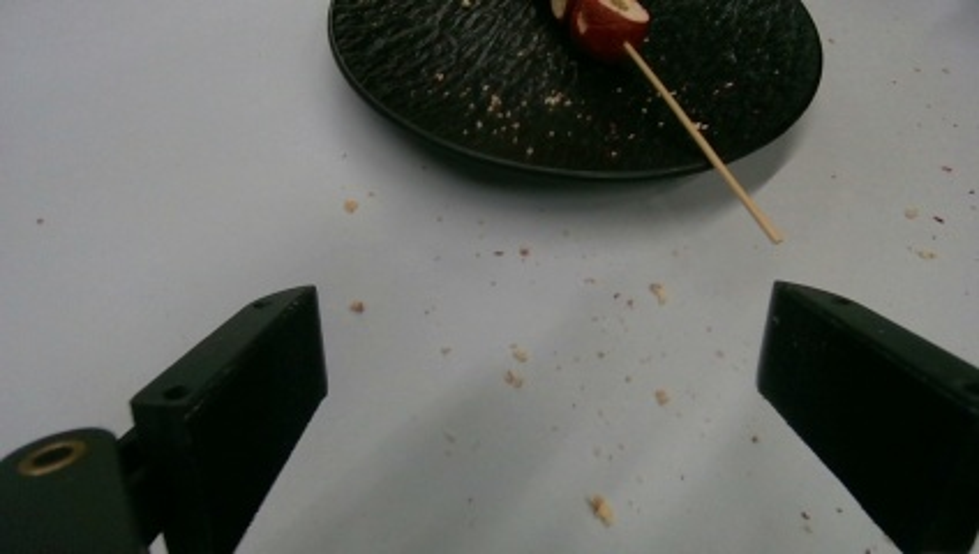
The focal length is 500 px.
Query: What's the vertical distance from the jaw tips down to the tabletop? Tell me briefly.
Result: The fingertips are 0.040 m off the tabletop.
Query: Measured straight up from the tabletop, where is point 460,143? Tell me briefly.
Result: Point 460,143 is 0.023 m above the tabletop.
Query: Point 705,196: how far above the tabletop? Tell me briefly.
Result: Measured up from the tabletop, point 705,196 is at 0.000 m.
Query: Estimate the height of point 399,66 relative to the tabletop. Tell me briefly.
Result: Point 399,66 is 0.017 m above the tabletop.
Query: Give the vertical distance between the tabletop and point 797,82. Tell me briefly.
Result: Measured up from the tabletop, point 797,82 is at 0.021 m.
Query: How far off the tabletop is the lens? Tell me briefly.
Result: The camera is 0.139 m above the tabletop.
